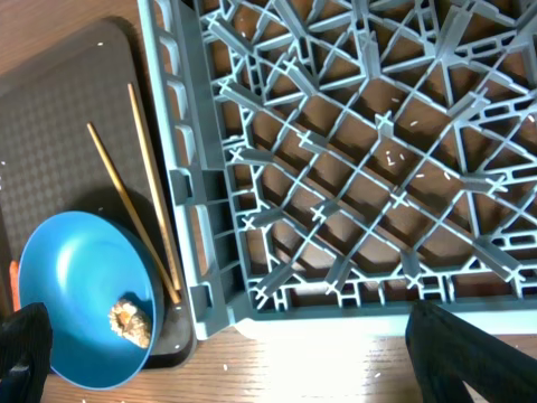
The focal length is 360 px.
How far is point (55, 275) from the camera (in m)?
0.458
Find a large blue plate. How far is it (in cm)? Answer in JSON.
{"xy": [86, 268], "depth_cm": 45.6}
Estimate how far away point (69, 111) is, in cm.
45.6
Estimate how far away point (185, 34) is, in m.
0.340
